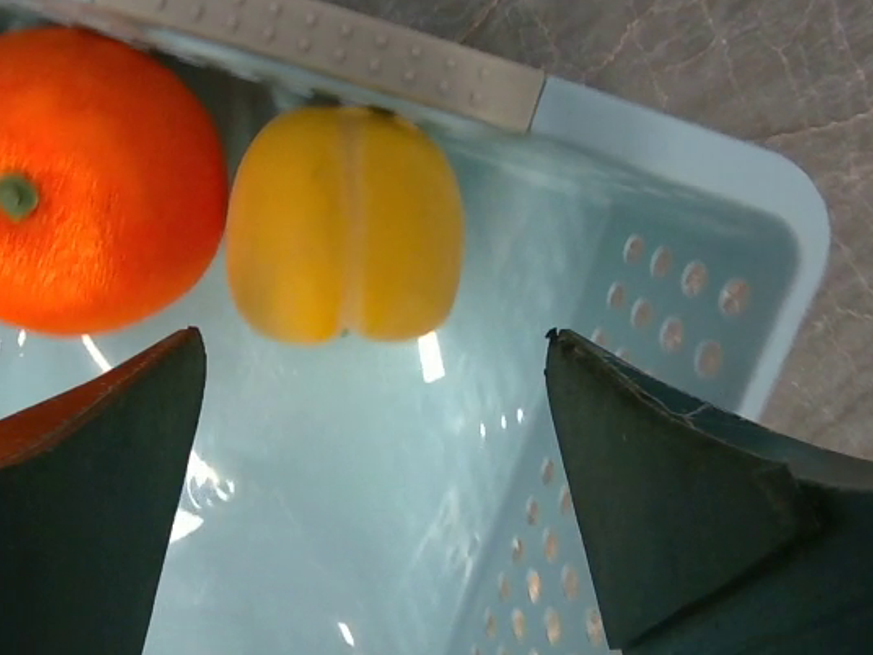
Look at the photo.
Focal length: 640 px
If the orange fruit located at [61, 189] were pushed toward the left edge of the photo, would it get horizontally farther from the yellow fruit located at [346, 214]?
Yes.
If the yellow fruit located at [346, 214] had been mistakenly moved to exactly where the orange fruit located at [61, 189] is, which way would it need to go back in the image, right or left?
Right.
